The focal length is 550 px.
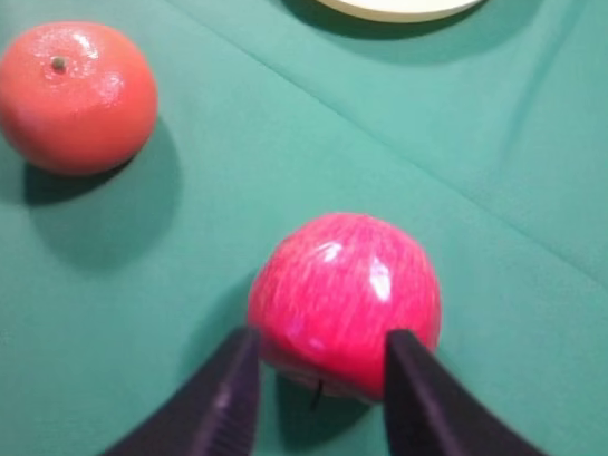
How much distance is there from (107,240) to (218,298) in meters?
0.065

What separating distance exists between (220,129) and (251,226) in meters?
0.062

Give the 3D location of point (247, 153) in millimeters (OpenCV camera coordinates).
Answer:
(-32, -42, 311)

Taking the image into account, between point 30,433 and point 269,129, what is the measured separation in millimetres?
191

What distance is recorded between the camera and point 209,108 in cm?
31.8

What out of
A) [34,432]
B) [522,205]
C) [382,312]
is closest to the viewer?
[382,312]

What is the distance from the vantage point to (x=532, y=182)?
0.317 metres

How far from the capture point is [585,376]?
279 millimetres

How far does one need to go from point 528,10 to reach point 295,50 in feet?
0.530

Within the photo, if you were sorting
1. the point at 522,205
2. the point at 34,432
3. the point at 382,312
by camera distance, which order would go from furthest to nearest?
1. the point at 522,205
2. the point at 34,432
3. the point at 382,312

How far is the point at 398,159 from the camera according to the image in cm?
31.6

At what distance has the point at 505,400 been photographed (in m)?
0.088

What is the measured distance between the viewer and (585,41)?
35.8 cm

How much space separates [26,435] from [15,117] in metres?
0.141

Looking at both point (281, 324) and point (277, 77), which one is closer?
point (281, 324)

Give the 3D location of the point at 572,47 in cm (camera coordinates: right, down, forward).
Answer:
(17.5, -11.8, 35.5)

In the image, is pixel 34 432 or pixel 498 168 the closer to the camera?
pixel 34 432

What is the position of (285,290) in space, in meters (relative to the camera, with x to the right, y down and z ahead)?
(-0.007, 0.024, 0.208)

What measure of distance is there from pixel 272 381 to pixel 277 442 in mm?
27

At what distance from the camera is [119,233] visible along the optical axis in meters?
0.289

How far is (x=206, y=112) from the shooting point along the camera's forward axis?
1.041ft

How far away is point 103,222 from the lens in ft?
0.952

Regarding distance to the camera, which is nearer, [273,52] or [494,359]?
[494,359]
